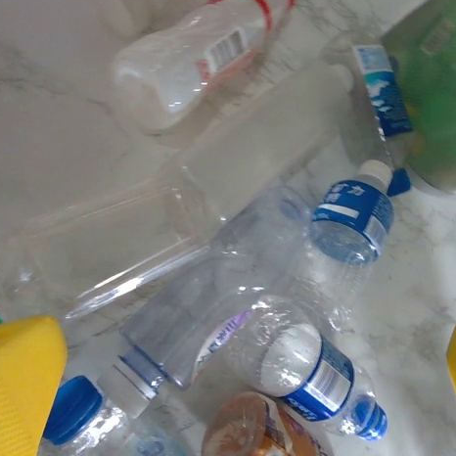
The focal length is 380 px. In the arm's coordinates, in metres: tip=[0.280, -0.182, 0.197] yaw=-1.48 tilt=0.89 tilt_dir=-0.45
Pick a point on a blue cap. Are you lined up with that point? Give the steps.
Blue cap: at (78, 401)
Going straight down, the gripper lands at: (104, 313)
Gap right in the picture: about -0.017 m
Gap up in the picture: about -0.044 m
Picture right, in the arm's axes = (cos(yaw), sin(yaw)) = (cos(-1.48), sin(-1.48)) = (0.091, -0.996)
Picture up, in the arm's axes = (-sin(yaw), cos(yaw)) = (0.996, 0.091)
Move = gap right * picture right + gap up * picture up = -0.017 * (0.091, -0.996) + (-0.044) * (0.996, 0.091) = (-0.045, 0.013) m
Target = tip + move = (0.280, -0.182) + (-0.045, 0.013) = (0.235, -0.169) m
Distance to move = sqrt((-0.045)^2 + 0.013^2) = 0.047 m
Lined up (within 0.02 m)? 0.047 >= 0.02, so no
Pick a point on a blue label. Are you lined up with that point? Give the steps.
Blue label: at (319, 399)
Going straight down, the gripper lands at: (104, 313)
Gap right in the picture: about 0.136 m
Gap up in the picture: about -0.056 m
Picture right, in the arm's axes = (cos(yaw), sin(yaw)) = (cos(-1.48), sin(-1.48)) = (0.091, -0.996)
Picture up, in the arm's axes = (-sin(yaw), cos(yaw)) = (0.996, 0.091)
Move = gap right * picture right + gap up * picture up = 0.136 * (0.091, -0.996) + (-0.056) * (0.996, 0.091) = (-0.043, -0.141) m
Target = tip + move = (0.280, -0.182) + (-0.043, -0.141) = (0.237, -0.323) m
Distance to move = sqrt((-0.043)^2 + (-0.141)^2) = 0.147 m
Lined up (within 0.02 m)? 0.147 >= 0.02, so no
